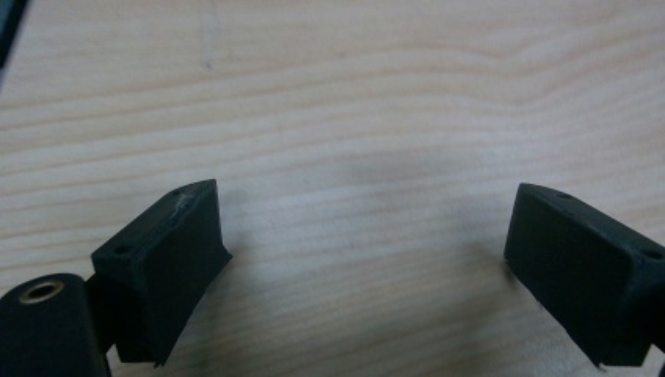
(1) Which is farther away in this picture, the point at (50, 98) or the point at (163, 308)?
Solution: the point at (50, 98)
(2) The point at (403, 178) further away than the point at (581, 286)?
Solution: yes
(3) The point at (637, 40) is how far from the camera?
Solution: around 14.5 cm
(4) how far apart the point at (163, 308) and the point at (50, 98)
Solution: around 11.9 cm
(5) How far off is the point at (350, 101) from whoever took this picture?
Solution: around 13.1 cm
